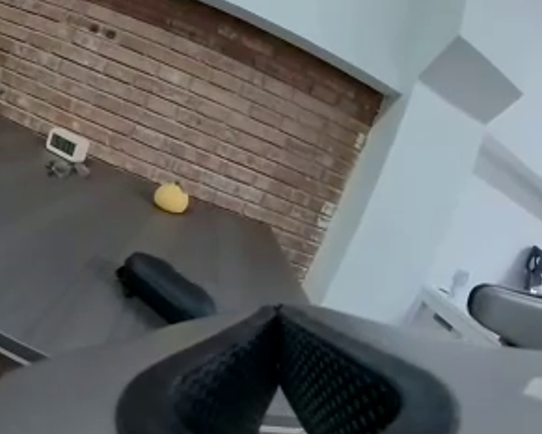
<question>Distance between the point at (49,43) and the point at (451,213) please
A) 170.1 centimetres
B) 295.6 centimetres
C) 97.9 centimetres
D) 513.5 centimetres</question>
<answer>A</answer>
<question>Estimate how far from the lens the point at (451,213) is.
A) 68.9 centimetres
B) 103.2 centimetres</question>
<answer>B</answer>
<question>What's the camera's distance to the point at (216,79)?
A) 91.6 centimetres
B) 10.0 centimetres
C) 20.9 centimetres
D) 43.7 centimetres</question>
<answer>A</answer>
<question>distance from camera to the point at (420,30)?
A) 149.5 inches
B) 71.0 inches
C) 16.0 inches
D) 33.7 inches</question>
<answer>D</answer>
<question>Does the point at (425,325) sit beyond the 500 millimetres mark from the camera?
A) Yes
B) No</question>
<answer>A</answer>
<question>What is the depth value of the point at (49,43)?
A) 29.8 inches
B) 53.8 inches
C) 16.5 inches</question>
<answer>A</answer>
